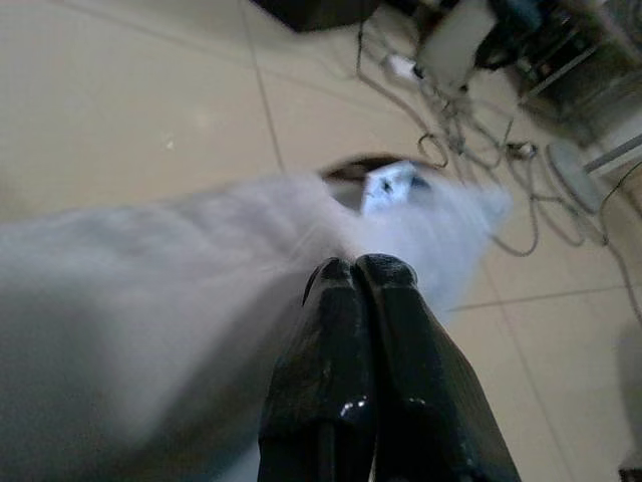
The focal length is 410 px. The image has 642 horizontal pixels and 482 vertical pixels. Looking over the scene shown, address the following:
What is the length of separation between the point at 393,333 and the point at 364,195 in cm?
6.8

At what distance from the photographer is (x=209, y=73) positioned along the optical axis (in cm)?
79.0

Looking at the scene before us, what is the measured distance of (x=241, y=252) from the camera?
12.0 cm

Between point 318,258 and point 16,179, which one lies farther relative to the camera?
point 16,179

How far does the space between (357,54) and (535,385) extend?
3.135ft

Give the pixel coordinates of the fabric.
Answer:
(150, 301)

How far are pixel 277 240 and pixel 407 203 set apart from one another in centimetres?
4.9

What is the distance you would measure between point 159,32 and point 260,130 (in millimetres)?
257

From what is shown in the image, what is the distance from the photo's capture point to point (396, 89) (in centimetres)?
118.5

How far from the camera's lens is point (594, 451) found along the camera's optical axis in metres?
0.980

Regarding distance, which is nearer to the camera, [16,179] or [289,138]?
[16,179]

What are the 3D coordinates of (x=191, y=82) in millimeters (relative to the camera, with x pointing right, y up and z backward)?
(-247, 295, -760)

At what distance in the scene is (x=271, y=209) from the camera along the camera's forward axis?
0.416ft

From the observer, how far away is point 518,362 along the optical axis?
948 mm

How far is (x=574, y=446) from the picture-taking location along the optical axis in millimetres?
937

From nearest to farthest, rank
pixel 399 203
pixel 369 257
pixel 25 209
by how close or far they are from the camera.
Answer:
pixel 369 257 < pixel 399 203 < pixel 25 209

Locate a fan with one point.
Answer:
[457,45]

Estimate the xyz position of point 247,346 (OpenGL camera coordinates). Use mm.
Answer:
(-18, -24, -96)

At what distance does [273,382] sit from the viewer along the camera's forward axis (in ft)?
0.211
